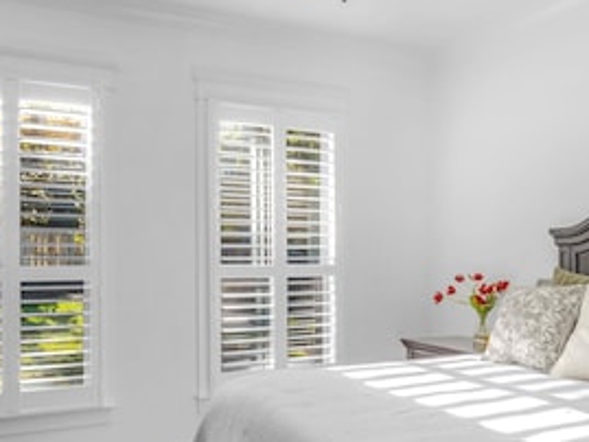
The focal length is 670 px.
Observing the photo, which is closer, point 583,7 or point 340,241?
point 583,7

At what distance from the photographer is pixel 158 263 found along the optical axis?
4.01 metres

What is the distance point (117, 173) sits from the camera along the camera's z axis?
394cm

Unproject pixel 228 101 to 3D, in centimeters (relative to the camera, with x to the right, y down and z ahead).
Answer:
(-40, -73, 427)

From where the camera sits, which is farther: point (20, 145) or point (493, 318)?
point (493, 318)

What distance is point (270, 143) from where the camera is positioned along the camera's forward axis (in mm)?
4392

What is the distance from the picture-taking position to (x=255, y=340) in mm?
4260

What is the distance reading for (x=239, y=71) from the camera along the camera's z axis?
4.34 m

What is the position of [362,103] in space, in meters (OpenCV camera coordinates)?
(0.48, -0.81, 4.77)

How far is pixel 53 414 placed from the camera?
368cm

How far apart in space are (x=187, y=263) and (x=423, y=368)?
1.76 meters

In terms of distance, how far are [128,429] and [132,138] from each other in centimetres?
169

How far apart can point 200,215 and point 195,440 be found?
1.77 metres

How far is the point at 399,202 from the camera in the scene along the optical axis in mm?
4889

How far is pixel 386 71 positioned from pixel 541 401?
319cm

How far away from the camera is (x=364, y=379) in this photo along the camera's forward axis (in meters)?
2.58

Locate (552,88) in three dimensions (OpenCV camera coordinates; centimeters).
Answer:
(154, -78, 404)

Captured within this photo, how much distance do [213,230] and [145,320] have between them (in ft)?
2.22

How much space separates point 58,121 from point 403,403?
2.58 meters

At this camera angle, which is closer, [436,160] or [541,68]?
[541,68]

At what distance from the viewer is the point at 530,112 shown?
417cm
